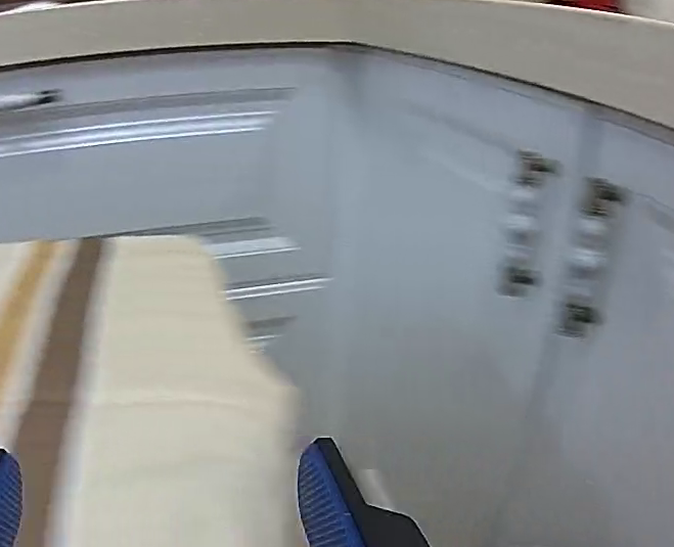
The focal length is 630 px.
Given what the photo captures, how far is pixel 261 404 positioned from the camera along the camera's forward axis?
0.281 m

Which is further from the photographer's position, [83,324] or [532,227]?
[532,227]

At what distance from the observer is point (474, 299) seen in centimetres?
60.0

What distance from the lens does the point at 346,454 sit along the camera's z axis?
0.973 meters

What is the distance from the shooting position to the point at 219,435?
0.251 metres

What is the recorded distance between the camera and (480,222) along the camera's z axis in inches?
22.63

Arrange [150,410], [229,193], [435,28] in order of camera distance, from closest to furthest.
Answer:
1. [150,410]
2. [435,28]
3. [229,193]

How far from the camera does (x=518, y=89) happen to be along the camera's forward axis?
48.8cm

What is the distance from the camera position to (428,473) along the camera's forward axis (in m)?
0.723

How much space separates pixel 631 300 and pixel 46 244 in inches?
16.84

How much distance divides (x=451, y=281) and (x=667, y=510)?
1.062 ft

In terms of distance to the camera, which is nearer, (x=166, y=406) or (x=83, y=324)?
(x=166, y=406)

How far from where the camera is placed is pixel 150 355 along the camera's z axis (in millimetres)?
301

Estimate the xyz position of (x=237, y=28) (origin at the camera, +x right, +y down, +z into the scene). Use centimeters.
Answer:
(-9.9, -27.6, 66.4)

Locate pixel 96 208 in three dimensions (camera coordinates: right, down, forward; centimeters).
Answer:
(-27.8, -7.9, 69.4)

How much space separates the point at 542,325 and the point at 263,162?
40.8 centimetres

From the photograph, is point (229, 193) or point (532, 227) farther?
point (229, 193)

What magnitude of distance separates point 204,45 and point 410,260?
0.330 metres

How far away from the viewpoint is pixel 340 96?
76.6cm

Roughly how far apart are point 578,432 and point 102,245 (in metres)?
0.397

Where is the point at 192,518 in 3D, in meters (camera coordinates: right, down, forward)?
(-0.048, 0.087, 0.205)

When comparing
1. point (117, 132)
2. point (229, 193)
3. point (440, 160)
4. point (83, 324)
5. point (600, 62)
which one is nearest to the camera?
point (83, 324)

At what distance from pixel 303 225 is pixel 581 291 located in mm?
453
